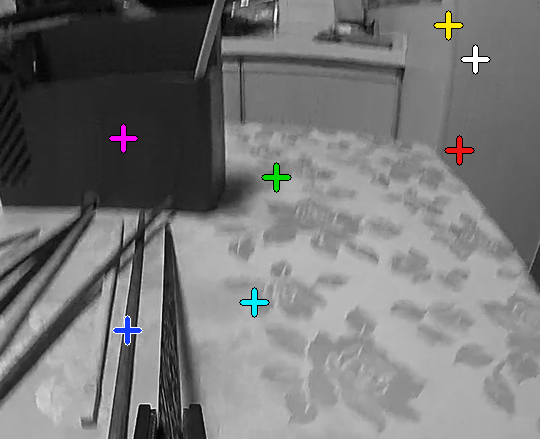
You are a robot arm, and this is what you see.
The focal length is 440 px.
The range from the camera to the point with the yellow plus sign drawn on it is 0.711 m.
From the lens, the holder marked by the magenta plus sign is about 0.330 m away.
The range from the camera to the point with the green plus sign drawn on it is 0.444 m.
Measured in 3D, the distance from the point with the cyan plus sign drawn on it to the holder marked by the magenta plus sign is 0.172 m.
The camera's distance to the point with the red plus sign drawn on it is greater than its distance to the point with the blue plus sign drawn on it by 0.582 m.
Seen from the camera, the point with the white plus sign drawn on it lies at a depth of 0.725 m.
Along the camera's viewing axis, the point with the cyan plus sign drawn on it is 0.256 m out.
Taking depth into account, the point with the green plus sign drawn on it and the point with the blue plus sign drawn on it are 0.258 m apart.
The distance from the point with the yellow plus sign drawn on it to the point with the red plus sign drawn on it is 0.240 m.
